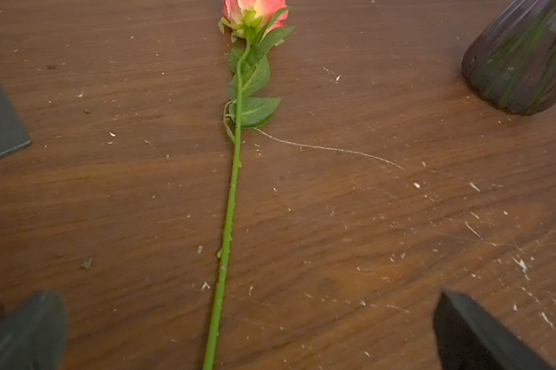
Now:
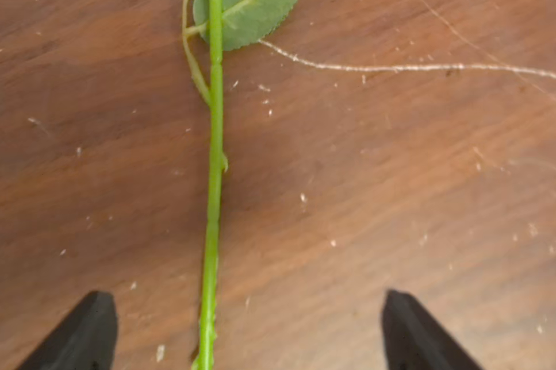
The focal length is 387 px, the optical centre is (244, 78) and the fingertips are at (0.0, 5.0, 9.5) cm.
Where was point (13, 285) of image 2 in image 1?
[124, 208]
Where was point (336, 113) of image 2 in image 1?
[289, 159]
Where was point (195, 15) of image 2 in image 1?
[229, 111]
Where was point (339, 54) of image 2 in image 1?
[290, 138]
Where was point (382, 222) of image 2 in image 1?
[312, 204]
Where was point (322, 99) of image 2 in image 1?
[282, 153]
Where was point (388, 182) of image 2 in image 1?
[314, 188]
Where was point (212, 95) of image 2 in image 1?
[236, 139]
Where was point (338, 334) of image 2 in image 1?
[293, 250]
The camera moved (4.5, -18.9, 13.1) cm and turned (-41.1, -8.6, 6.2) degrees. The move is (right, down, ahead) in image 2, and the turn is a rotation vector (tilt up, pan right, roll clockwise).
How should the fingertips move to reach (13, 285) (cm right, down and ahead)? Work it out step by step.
In image 1: (124, 208)
Lens distortion: small
Without the rotation = (124, 208) rotated by (41.1, 8.6, -6.2) degrees = (185, -73)
Shift in y = -73 - 285 = -358 px
Pixels from centre = -73 - 78 = -151 px
Depth = (focal length * move down - pixels from centre * move ahead) / shift = (387 * (-18.9) - (-151) * 13.1) / (-358) = (-7314.3 - (-1978.1)) / (-358) = -5336.2 / (-358) = 14.9 cm
Right of the camera ~ -8.9 cm
Down from the camera ~ 7.4 cm
From the fingertips = (right, down, depth) - fingertips = (-8.9, 7.4, 14.9) - (0.0, 5.0, 9.5) = (-8.9, 2.4, 5.4) cm
Between the fingers? no
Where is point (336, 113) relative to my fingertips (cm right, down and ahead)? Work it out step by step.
In image 1: (289, 159)
Lens distortion: small
Without the rotation = (289, 159) rotated by (41.1, 8.6, -6.2) degrees = (355, -152)
Shift in y = -152 - 113 = -265 px
Pixels from centre = -152 - 78 = -230 px
Depth = (focal length * move down - pixels from centre * move ahead) / shift = (387 * (-18.9) - (-230) * 13.1) / (-265) = (-7314.3 - (-3013)) / (-265) = -4301.3 / (-265) = 16.2 cm
Right of the camera ~ 3.9 cm
Down from the camera ~ 1.3 cm
From the fingertips = (right, down, depth) - fingertips = (3.9, 1.3, 16.2) - (0.0, 5.0, 9.5) = (3.9, -3.7, 6.7) cm
Between the fingers? no
